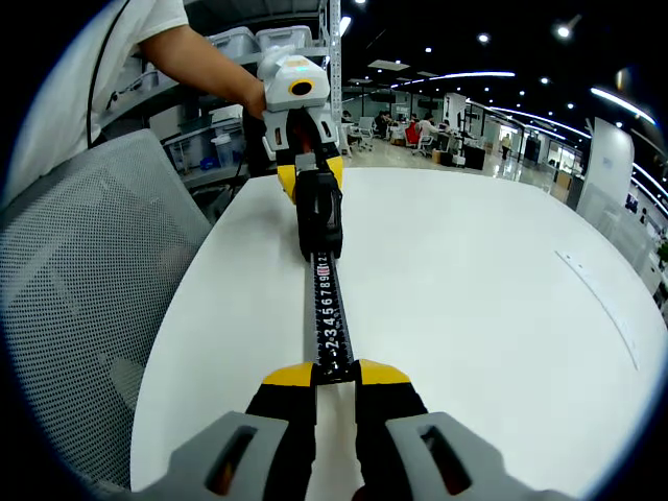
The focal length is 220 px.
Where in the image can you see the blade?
(329, 312)

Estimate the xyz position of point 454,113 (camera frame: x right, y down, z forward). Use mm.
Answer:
(3223, -3999, 4524)

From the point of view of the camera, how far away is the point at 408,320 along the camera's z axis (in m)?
0.17

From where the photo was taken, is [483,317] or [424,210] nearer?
[483,317]

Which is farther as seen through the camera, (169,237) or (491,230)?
(491,230)

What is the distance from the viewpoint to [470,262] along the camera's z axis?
0.23 meters

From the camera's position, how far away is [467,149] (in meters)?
3.84

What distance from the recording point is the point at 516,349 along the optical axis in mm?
134

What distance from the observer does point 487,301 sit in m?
0.18

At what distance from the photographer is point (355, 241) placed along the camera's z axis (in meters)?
0.27

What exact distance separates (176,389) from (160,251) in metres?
0.17

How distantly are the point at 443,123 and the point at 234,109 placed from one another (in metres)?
4.66

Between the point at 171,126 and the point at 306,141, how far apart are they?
2693 mm

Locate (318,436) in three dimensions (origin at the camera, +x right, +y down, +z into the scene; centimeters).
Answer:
(-1.2, 10.8, 10.1)

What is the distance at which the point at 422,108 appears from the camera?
4953 millimetres

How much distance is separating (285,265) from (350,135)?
5.08 meters

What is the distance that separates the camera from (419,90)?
4.70m

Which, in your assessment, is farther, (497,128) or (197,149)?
(497,128)
